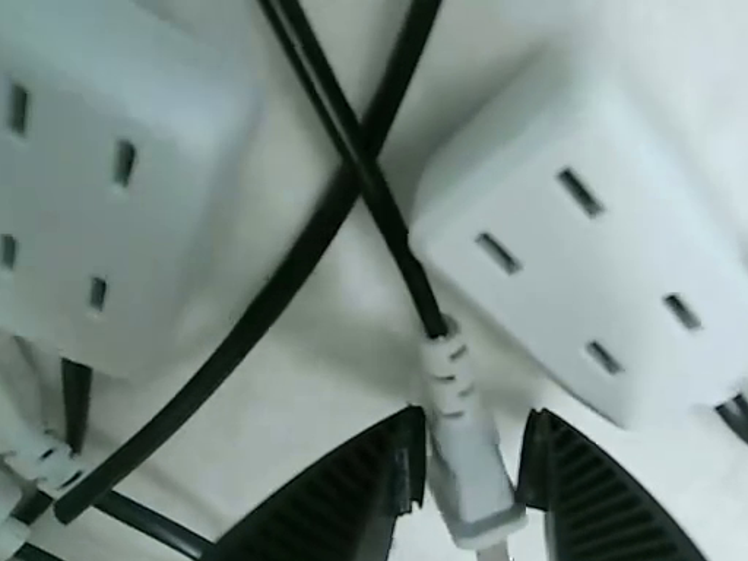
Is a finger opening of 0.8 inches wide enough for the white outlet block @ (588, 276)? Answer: No
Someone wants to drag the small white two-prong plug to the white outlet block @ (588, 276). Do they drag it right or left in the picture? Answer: Right
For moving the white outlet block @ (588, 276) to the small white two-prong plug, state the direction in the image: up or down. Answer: Down
